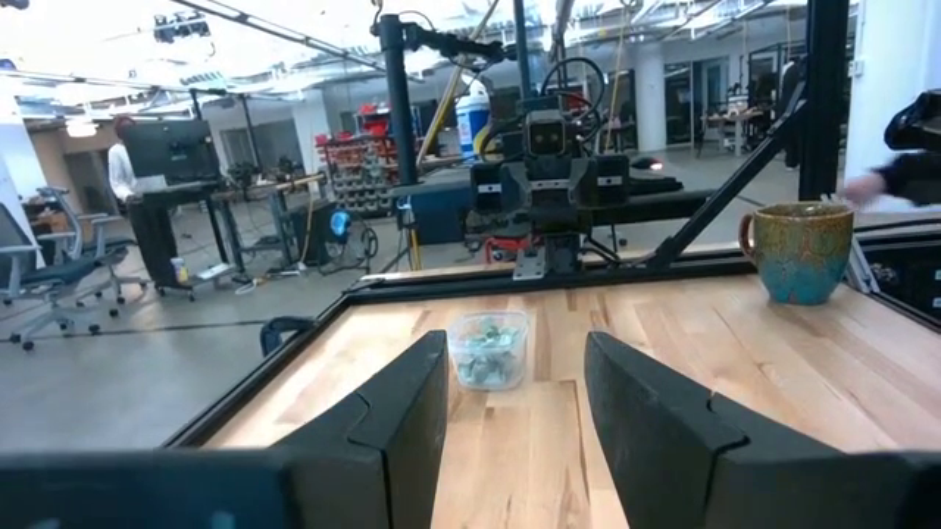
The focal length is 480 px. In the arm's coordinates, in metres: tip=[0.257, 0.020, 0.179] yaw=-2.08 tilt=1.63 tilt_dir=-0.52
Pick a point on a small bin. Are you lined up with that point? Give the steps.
Small bin: pixel (488, 332)
Where the gripper would land if lowered vertically: below the image
Error right in the image ≈ -0.015 m
Error up in the image ≈ 0.340 m
Image right, in the arm's axes = (cos(yaw), sin(yaw)) = (cos(-2.08), sin(-2.08)) = (-0.487, -0.873)
Image up, in the arm's axes = (-sin(yaw), cos(yaw)) = (0.873, -0.487)
Move = error right * image right + error up * image up = -0.015 * (-0.487, -0.873) + 0.340 * (0.873, -0.487) = (0.304, -0.152) m
New position = tip + move = (0.257, 0.020) + (0.304, -0.152) = (0.561, -0.132) m
Length of the move = sqrt(0.304^2 + (-0.152)^2) = 0.340 m
Lined up (within 0.02 m)? 0.340 >= 0.02, so no
